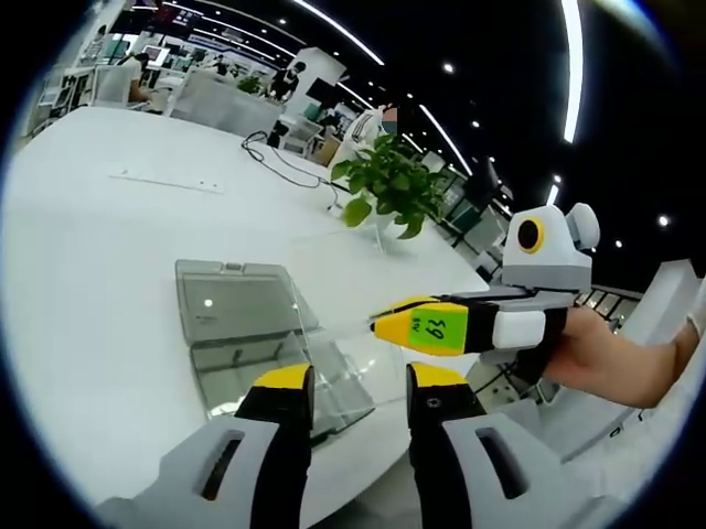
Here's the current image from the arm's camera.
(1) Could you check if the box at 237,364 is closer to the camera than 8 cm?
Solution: no
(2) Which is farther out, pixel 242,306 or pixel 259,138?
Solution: pixel 259,138
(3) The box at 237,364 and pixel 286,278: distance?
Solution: 14.4 cm
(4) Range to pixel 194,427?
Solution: 12.5 cm
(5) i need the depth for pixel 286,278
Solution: 31.7 cm
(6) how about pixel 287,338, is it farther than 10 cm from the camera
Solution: yes
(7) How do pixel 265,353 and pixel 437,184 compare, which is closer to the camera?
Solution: pixel 265,353
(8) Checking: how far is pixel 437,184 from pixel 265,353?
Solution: 62.3 cm
